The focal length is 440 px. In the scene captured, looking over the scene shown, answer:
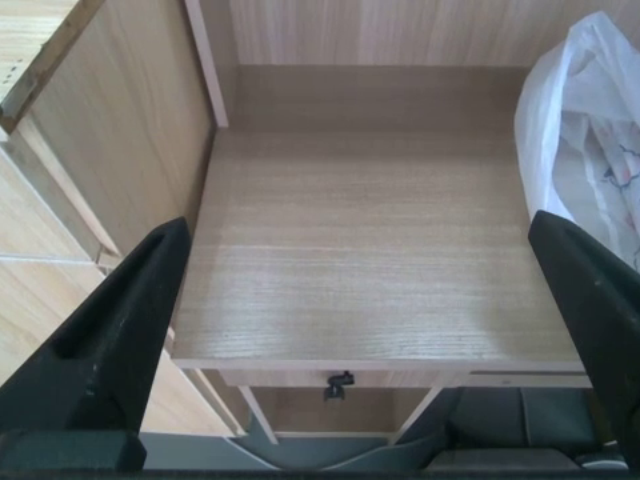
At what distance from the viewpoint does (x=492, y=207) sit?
1.753ft

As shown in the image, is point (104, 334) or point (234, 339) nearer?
point (104, 334)

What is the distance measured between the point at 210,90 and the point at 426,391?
1.720 ft

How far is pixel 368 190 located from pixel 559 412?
85.7cm

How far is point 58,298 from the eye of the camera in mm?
406

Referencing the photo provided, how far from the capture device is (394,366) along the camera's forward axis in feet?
1.414

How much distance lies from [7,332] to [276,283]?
0.313 m

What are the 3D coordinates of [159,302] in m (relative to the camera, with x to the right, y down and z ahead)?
(-0.040, 0.016, 0.107)

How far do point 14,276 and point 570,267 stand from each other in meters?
0.425

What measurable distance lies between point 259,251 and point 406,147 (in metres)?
0.251

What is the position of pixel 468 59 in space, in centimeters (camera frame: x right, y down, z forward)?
(22.8, -27.8, 67.3)

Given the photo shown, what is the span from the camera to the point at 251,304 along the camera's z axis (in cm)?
45.0

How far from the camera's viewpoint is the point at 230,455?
99.5cm

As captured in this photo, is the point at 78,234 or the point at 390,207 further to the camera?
the point at 390,207

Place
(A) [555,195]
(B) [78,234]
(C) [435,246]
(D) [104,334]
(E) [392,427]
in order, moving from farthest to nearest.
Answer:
(E) [392,427]
(C) [435,246]
(A) [555,195]
(B) [78,234]
(D) [104,334]

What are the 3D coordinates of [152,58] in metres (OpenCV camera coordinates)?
(-0.160, -0.173, 0.413)

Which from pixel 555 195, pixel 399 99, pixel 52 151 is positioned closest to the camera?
pixel 52 151

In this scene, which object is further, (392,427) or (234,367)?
(392,427)

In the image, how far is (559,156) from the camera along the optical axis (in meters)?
0.575

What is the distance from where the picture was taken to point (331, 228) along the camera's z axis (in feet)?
1.669

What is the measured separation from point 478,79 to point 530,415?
805 millimetres

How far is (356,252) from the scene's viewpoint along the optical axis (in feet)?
1.606

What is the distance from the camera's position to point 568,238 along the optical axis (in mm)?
115
